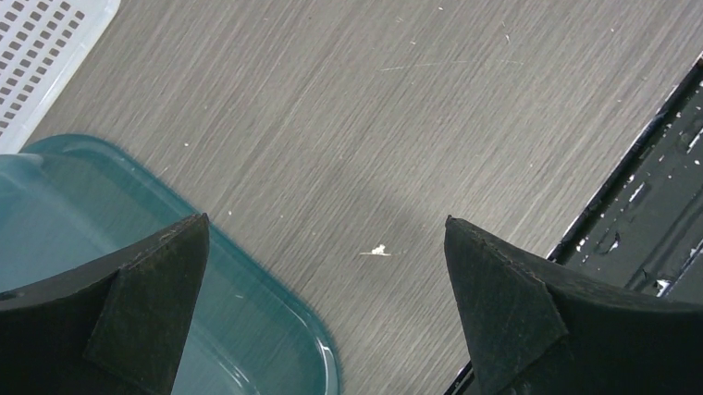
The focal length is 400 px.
gripper tip distance to the teal plastic tub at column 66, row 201 (millimetres) = 325
the basket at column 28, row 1 left/right from fingers (millimetres) = left 249
remaining fingertip advance to the basket (millimetres) = 238
